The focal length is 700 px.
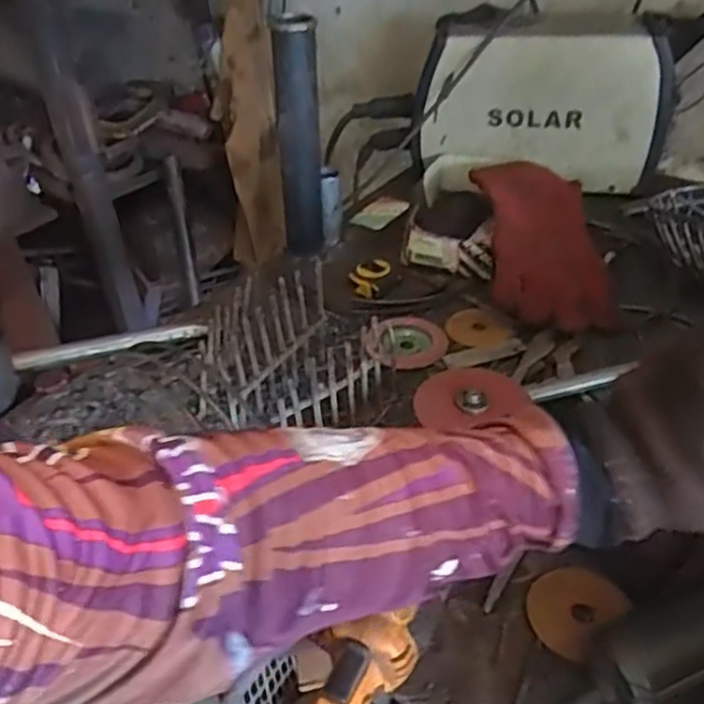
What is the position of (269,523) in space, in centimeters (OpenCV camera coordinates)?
(-3.7, 7.6, 31.1)

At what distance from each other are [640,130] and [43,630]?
1.03 metres

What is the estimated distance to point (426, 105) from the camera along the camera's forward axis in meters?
1.06

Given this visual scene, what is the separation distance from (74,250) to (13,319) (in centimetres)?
38.5

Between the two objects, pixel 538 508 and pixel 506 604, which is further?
pixel 506 604

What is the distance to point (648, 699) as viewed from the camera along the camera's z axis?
41.3 cm

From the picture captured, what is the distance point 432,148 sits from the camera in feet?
3.58

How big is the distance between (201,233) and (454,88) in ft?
2.93

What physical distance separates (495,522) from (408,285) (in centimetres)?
59.3

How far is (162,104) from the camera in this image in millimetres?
1699

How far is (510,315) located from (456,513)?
50.5 cm

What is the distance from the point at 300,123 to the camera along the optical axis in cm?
89.3

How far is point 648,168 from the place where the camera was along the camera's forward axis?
1.05 metres

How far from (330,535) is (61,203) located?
4.493 feet

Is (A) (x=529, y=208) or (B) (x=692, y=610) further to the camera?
(A) (x=529, y=208)

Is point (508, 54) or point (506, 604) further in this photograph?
point (508, 54)

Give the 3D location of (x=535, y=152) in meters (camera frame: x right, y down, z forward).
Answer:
(0.277, -0.303, 1.064)

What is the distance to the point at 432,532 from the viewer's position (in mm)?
339

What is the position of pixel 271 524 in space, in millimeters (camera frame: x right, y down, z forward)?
(-36, 77, 312)

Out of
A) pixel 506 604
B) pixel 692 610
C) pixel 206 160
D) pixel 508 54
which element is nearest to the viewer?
pixel 692 610

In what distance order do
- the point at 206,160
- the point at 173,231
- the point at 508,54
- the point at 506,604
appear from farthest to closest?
the point at 173,231 → the point at 206,160 → the point at 508,54 → the point at 506,604

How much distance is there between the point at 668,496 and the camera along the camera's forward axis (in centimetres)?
36.0

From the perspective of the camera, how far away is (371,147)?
1.24m
